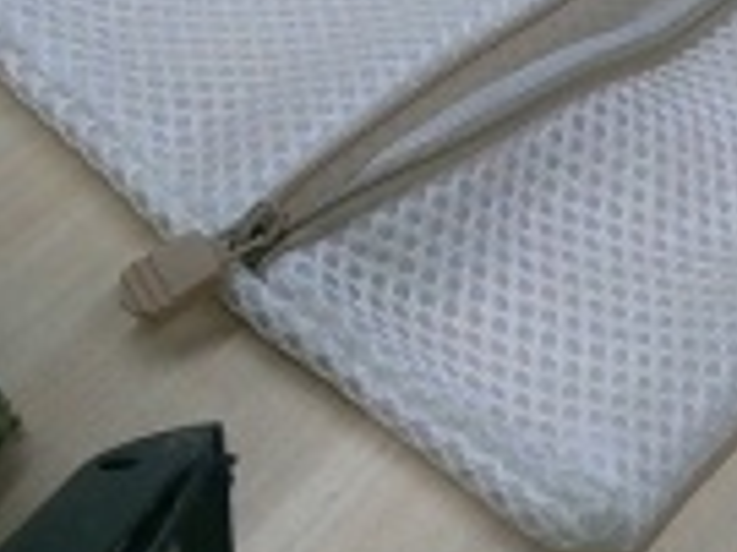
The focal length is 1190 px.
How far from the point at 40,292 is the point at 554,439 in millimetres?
84

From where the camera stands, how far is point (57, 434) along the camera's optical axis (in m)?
0.183

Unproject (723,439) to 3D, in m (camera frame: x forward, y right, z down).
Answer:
(0.179, 0.056, 0.025)

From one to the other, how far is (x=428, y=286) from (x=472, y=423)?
0.96 inches

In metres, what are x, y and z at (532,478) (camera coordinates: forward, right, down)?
(0.173, 0.024, 0.030)

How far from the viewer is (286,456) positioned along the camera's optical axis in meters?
0.180

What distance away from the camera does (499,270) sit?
0.192 meters

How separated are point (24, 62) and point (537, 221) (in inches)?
3.60

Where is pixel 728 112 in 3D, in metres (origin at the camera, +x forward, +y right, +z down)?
(0.212, 0.065, -0.030)

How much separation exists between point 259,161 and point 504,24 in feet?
0.167

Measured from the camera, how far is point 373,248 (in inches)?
7.54

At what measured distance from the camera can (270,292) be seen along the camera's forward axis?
0.619 ft

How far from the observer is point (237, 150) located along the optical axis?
204mm

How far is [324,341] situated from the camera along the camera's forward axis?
0.184m

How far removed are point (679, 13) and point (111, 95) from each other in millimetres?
103

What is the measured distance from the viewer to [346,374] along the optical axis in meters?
0.182

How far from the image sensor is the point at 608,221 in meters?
0.198
